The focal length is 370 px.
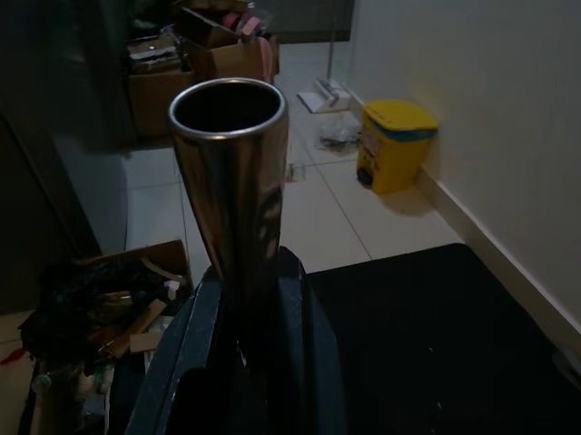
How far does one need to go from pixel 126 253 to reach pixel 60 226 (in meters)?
0.153

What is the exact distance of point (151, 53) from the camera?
1.392 metres

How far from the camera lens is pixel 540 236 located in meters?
0.940

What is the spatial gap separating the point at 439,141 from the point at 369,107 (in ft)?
0.886

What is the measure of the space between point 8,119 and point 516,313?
123.9 cm

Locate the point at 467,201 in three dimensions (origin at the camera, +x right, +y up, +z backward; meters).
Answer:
(0.565, 0.031, -1.173)

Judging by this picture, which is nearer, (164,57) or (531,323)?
(531,323)

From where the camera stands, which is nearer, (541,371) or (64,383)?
(64,383)

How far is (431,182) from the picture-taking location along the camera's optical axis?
131.6cm

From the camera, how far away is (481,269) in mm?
1109

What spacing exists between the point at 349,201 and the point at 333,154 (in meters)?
0.306

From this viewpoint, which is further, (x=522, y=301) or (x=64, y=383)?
(x=522, y=301)

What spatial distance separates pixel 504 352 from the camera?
90.8 cm

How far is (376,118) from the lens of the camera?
1223 mm

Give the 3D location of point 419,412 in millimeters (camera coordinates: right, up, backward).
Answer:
(283, -448, -807)

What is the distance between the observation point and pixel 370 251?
1.155 meters

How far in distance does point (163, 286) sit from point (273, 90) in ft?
2.807

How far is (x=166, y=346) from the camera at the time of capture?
0.231 feet

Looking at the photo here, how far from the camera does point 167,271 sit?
93.6 cm

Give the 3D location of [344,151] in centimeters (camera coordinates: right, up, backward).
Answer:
(22.3, 25.6, -156.7)

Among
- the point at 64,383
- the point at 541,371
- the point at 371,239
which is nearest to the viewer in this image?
the point at 64,383

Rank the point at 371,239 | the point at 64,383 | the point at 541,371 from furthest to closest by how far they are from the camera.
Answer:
the point at 371,239
the point at 541,371
the point at 64,383

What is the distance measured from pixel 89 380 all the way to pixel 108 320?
4.77 inches
